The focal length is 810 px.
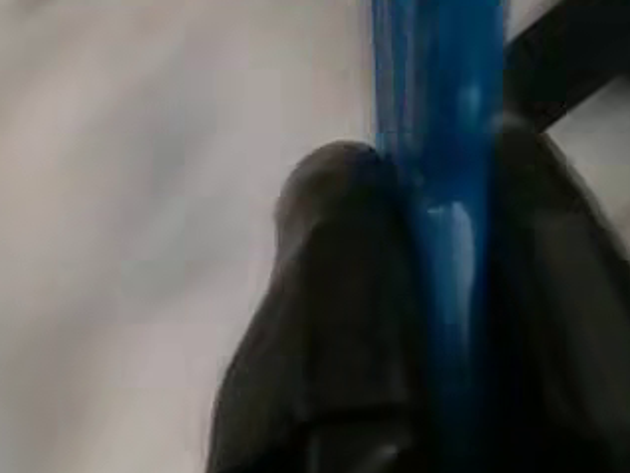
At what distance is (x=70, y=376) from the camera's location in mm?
733

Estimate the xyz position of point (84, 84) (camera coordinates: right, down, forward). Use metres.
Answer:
(-0.218, -0.144, 0.753)

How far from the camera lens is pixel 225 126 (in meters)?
0.77

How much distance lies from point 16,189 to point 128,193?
0.330 feet

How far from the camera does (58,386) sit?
0.73 m

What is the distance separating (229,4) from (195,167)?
17.1 cm

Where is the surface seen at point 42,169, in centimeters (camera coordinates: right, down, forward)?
(-25.1, -6.2, 73.9)

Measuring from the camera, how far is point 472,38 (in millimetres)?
64

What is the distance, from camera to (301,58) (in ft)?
2.61

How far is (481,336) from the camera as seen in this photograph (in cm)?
6.8

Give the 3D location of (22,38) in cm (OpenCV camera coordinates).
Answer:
(-27.6, -18.7, 75.3)

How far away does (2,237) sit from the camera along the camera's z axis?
0.73m

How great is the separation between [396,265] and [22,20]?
0.77 meters

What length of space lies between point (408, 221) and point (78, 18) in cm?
76.1

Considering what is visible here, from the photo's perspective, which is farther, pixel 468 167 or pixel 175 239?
pixel 175 239

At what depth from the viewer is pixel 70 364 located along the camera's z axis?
2.406 feet

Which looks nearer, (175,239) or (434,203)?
(434,203)

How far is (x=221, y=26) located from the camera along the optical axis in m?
0.79

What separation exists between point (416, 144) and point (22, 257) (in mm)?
720
